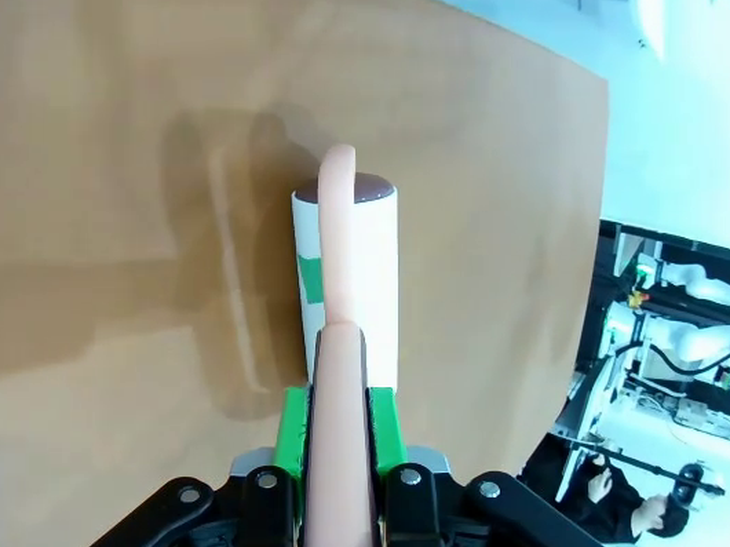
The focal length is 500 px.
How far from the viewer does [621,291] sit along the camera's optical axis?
5.597 feet

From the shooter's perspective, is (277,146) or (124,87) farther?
(277,146)

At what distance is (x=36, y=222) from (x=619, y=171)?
138.1 cm

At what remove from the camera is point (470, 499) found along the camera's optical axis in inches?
3.73

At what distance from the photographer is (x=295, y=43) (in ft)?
0.608

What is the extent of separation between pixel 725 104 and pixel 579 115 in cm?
83.1

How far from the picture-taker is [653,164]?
1156 mm

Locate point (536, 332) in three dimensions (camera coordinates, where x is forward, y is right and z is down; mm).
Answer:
(557, 200, 68)

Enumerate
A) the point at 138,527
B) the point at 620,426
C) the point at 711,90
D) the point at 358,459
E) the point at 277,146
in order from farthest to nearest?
the point at 620,426, the point at 711,90, the point at 277,146, the point at 358,459, the point at 138,527

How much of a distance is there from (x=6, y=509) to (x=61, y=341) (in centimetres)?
6.4

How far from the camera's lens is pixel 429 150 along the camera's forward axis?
0.282 m

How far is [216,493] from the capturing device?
9.5 centimetres

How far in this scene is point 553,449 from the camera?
1844 mm

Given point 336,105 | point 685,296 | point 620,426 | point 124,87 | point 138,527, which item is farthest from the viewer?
point 620,426

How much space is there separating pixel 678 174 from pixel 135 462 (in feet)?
4.471

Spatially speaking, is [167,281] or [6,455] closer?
[6,455]

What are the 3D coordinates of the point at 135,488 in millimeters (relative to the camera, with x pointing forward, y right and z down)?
(165, -87, 83)

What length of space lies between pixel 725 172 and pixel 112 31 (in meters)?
1.369

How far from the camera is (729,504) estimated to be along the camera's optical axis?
2773 mm

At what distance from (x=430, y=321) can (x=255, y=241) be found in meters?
0.166

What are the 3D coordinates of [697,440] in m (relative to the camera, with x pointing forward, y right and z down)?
(3.422, 2.857, 1.383)

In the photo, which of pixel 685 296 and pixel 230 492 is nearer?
pixel 230 492

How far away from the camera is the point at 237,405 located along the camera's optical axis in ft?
0.664
